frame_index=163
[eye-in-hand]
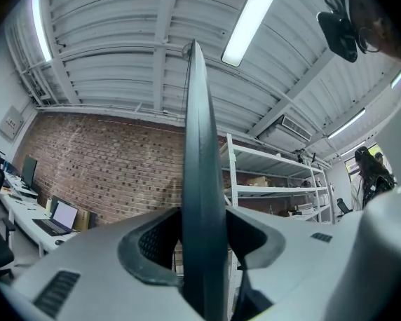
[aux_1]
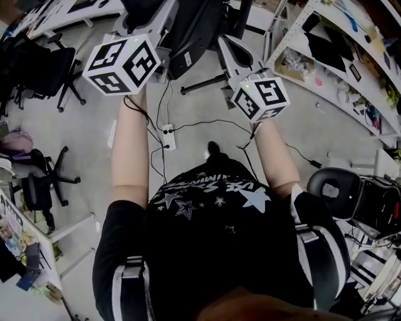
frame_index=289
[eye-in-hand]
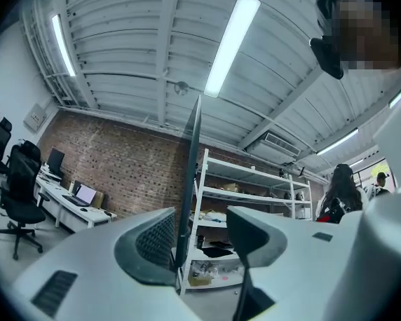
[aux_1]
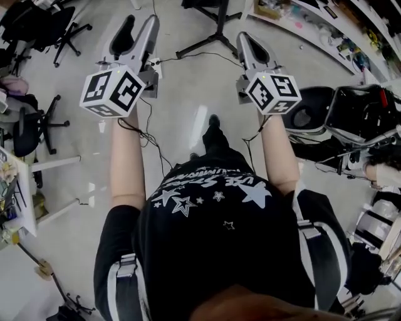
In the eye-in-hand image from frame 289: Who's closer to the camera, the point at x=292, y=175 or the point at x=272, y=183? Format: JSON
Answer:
{"value": "point at x=272, y=183"}
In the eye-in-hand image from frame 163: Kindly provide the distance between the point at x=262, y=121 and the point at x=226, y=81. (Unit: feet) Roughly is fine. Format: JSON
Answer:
{"value_ft": 4}
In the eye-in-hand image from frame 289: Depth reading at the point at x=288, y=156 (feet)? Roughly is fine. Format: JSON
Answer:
{"value_ft": 7}
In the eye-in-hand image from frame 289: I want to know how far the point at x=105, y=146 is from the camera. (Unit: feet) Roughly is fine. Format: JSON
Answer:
{"value_ft": 6}
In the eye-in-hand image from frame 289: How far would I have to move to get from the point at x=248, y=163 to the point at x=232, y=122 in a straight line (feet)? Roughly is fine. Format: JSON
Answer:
{"value_ft": 4}
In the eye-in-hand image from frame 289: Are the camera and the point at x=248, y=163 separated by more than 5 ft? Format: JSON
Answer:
{"value": true}
